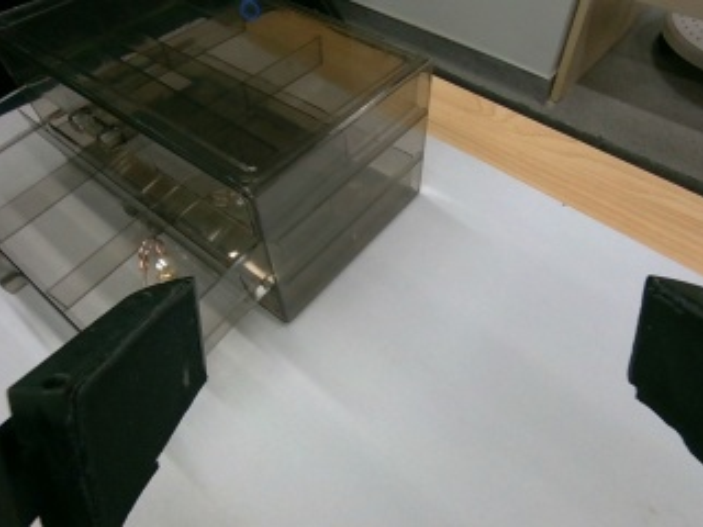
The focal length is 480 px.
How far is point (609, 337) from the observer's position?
25.8cm

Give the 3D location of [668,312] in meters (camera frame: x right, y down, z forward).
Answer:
(0.056, 0.009, 0.081)

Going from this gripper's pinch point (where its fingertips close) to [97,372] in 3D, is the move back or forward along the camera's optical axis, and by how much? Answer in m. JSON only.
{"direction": "back", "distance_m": 0.048}

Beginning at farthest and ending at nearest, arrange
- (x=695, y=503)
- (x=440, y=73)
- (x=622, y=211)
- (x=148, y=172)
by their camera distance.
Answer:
(x=440, y=73) → (x=622, y=211) → (x=148, y=172) → (x=695, y=503)

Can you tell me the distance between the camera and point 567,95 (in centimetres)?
136.6

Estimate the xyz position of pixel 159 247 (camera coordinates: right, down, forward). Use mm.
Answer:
(-121, -10, 309)

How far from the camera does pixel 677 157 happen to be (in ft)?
3.90

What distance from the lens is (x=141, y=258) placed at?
30.4 centimetres

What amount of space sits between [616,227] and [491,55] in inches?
48.53

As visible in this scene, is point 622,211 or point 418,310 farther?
point 622,211

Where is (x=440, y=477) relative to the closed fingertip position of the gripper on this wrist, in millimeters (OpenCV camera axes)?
(27, 94, 109)

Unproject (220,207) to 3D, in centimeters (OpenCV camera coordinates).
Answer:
(-6.0, -2.6, 22.5)

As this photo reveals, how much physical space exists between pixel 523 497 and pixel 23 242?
0.34 m

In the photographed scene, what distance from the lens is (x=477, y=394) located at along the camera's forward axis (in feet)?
0.80

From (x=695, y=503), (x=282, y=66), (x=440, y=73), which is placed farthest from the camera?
(x=440, y=73)

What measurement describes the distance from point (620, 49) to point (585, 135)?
1.613ft

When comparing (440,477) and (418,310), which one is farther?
(418,310)

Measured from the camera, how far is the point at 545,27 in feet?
4.04

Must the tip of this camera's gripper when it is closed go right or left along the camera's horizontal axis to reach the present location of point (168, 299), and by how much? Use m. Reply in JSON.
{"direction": "left", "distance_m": 0.046}

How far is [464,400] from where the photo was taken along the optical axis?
0.792ft

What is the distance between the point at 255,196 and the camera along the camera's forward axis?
0.633 ft

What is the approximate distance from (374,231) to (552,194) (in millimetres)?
150

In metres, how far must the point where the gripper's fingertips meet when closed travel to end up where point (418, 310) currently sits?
0.17

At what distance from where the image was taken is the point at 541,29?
1241mm

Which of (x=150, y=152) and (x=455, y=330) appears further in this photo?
(x=455, y=330)

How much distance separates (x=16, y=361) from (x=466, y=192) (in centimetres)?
29.0

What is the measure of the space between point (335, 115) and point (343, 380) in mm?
134
